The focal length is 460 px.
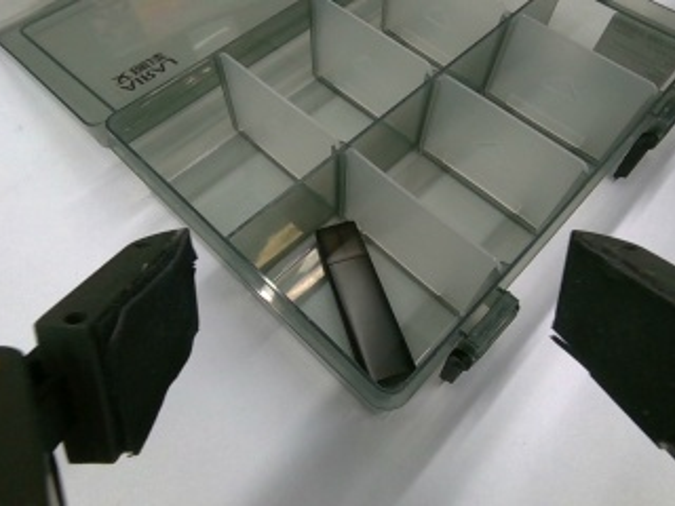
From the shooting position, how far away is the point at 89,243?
0.180 metres

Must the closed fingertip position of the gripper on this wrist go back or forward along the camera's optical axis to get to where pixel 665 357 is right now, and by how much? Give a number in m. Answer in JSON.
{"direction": "back", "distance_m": 0.041}

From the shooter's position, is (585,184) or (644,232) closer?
(585,184)

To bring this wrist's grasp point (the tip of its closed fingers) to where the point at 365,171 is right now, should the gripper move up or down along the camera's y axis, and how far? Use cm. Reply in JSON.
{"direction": "up", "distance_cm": 2.8}

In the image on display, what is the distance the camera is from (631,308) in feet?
0.249

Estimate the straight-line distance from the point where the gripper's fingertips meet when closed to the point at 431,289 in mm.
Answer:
61

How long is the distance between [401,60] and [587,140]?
0.089 m

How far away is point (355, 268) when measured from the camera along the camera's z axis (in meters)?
0.165

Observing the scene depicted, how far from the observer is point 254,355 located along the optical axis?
15.9 cm

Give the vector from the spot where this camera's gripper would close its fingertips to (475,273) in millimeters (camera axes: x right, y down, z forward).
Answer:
(30, 4, 27)

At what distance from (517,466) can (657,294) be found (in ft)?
0.310

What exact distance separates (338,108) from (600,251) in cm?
15.3

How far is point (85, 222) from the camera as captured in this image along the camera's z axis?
0.184m

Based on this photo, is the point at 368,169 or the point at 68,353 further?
the point at 368,169

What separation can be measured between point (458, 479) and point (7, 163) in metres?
0.218

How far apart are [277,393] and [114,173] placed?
117 millimetres

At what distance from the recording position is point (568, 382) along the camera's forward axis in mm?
155

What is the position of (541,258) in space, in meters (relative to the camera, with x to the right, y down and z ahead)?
(0.080, 0.002, 0.177)

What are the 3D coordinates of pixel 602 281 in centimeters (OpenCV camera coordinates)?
(4.9, 0.5, 8.3)

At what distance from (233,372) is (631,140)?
161 millimetres

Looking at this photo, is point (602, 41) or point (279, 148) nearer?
point (279, 148)

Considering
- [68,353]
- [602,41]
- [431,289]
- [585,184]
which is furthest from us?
[602,41]

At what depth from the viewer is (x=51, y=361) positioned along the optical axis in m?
0.063

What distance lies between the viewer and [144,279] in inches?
2.95

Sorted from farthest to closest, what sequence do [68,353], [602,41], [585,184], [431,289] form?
[602,41] > [431,289] > [585,184] > [68,353]

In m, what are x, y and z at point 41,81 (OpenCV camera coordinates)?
(-0.139, -0.081, 0.215)

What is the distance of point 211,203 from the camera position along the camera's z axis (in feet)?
0.613
